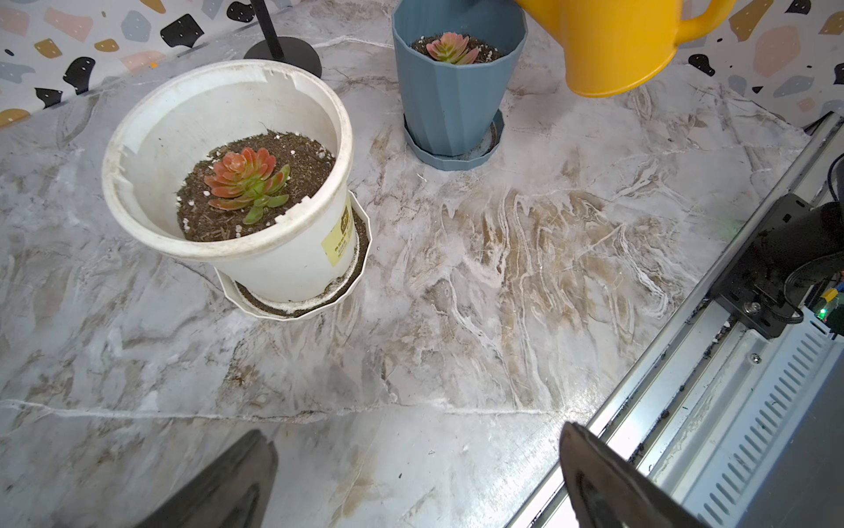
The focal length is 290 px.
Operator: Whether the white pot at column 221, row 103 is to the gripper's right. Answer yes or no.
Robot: no
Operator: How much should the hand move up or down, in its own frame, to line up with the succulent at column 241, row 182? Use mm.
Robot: up by 45 millimetres
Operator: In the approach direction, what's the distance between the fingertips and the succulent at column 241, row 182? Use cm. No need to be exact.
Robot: 17 centimetres
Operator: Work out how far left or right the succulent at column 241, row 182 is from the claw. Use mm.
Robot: left by 137 millimetres
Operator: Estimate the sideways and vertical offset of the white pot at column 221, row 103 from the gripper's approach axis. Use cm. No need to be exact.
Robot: left by 16 centimetres, up by 10 centimetres
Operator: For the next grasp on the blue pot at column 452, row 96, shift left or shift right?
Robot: right
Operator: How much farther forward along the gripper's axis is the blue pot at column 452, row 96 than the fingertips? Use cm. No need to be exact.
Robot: 27 centimetres
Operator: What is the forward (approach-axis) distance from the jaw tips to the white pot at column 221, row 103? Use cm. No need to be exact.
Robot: 22 centimetres
